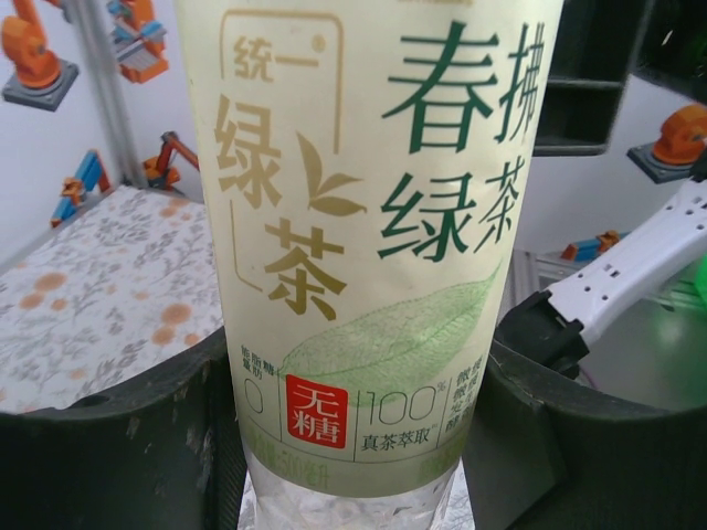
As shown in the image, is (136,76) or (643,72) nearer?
(643,72)

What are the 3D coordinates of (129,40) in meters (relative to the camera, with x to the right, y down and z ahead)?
(-0.371, -0.381, 0.723)

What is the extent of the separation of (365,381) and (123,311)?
61.7cm

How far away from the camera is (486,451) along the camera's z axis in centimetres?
9.6

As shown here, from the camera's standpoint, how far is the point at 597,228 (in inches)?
28.53

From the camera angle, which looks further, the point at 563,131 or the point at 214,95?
the point at 563,131

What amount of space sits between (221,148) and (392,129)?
1.02 inches

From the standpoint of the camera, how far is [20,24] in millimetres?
619

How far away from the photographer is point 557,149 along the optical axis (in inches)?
6.04

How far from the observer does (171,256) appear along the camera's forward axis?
696 millimetres

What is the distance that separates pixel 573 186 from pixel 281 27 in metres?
0.743

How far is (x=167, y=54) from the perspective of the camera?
0.723 metres

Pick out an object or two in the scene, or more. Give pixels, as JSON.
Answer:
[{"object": "clear bottle", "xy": [365, 254]}]

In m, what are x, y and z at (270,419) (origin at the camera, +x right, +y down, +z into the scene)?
(-0.016, 0.030, 0.086)

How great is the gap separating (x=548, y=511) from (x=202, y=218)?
78.1 cm

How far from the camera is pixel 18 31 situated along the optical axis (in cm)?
61.8

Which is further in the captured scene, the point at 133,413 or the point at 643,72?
the point at 643,72

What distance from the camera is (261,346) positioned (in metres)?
0.077
